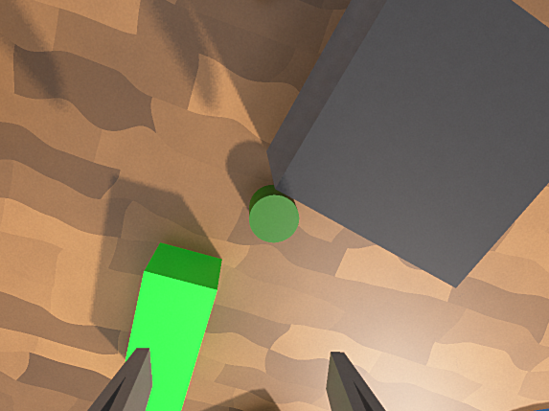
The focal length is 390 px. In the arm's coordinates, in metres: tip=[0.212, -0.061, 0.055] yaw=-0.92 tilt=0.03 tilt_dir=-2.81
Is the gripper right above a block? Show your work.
Block: at (173, 322)
Where the gripper would land: (243, 266)
Offset right in the image ≈ -0.024 m
Offset up in the image ≈ -0.010 m
Image right, in the arm's axes = (cos(yaw), sin(yaw)) = (cos(-0.92), sin(-0.92)) = (0.606, -0.796)
Image up, in the arm's axes = (-sin(yaw), cos(yaw)) = (0.796, 0.606)
Move = offset right * image right + offset up * image up = -0.024 * (0.606, -0.796) + (-0.010) * (0.796, 0.606) = (-0.023, 0.013) m
New position = tip + move = (0.212, -0.061) + (-0.023, 0.013) = (0.189, -0.048) m
Length of the move = sqrt((-0.023)^2 + 0.013^2) = 0.026 m
Lined up (within 0.02 m)? 0.026 >= 0.02, so no
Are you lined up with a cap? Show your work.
Cap: at (272, 215)
Where the gripper would land: (243, 266)
Offset right in the image ≈ 0.009 m
Offset up in the image ≈ 0.027 m
Image right, in the arm's axes = (cos(yaw), sin(yaw)) = (cos(-0.92), sin(-0.92)) = (0.606, -0.796)
Image up, in the arm's axes = (-sin(yaw), cos(yaw)) = (0.796, 0.606)
Move = offset right * image right + offset up * image up = 0.009 * (0.606, -0.796) + 0.027 * (0.796, 0.606) = (0.027, 0.009) m
New position = tip + move = (0.212, -0.061) + (0.027, 0.009) = (0.239, -0.052) m
Length of the move = sqrt(0.027^2 + 0.009^2) = 0.028 m
Lined up (within 0.02 m)? 0.028 >= 0.02, so no
